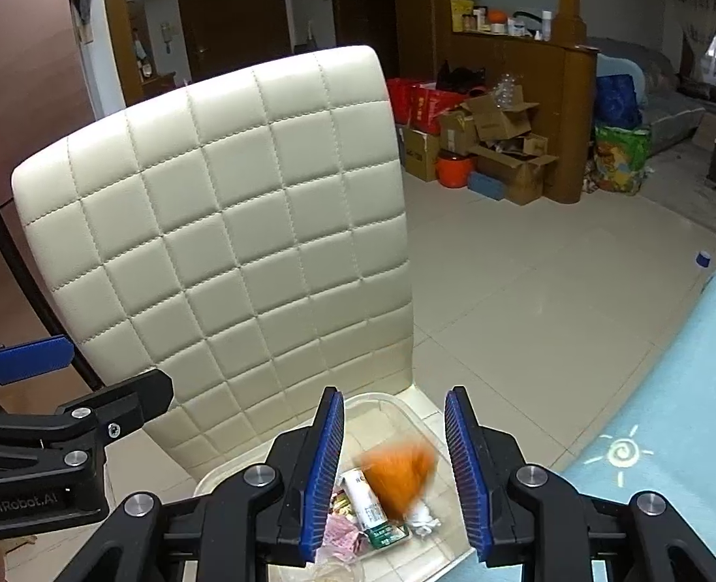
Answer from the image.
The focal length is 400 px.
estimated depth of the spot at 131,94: 1.377m
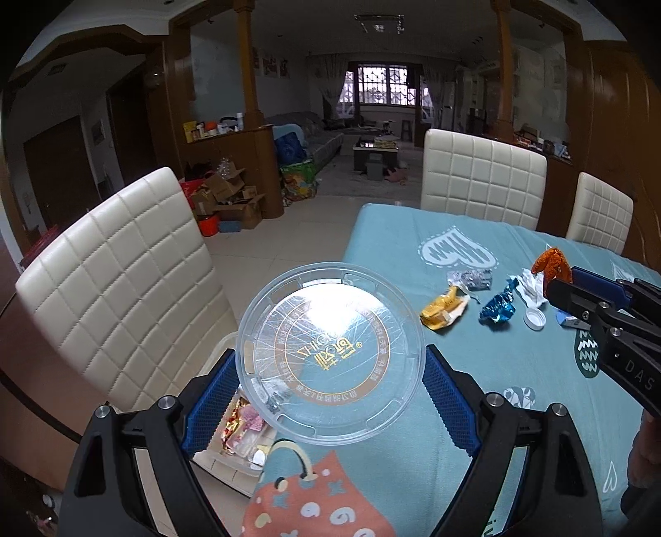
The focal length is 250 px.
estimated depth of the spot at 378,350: 0.117m
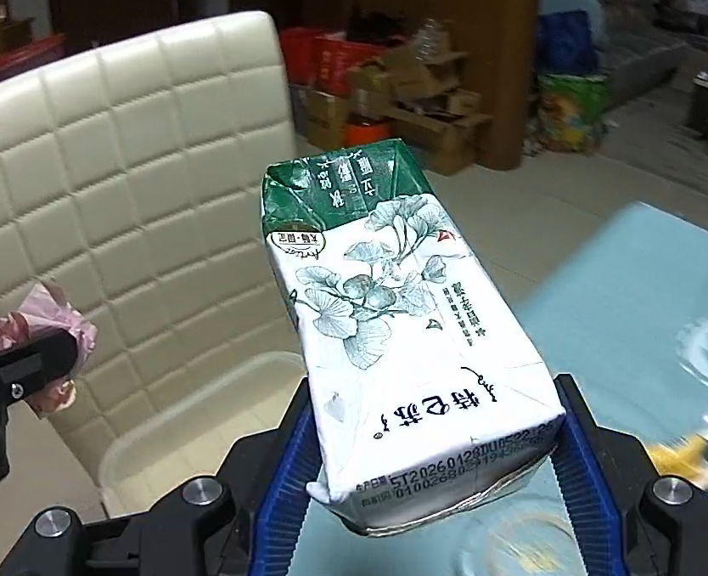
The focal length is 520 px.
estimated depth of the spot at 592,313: 0.398m
